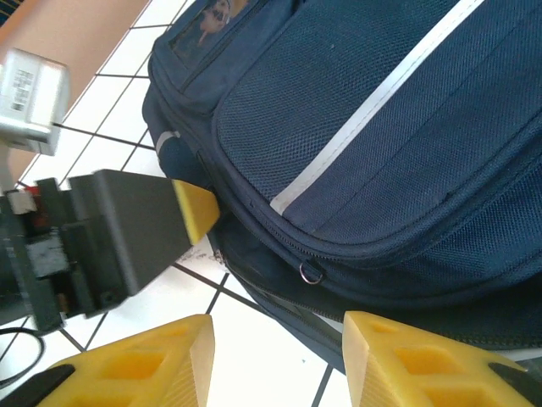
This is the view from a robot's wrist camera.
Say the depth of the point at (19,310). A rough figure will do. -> 15 cm
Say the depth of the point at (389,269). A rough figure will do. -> 14 cm
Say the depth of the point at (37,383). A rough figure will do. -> 6 cm
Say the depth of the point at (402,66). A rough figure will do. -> 15 cm
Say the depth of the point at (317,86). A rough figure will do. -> 18 cm
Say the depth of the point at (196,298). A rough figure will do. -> 26 cm
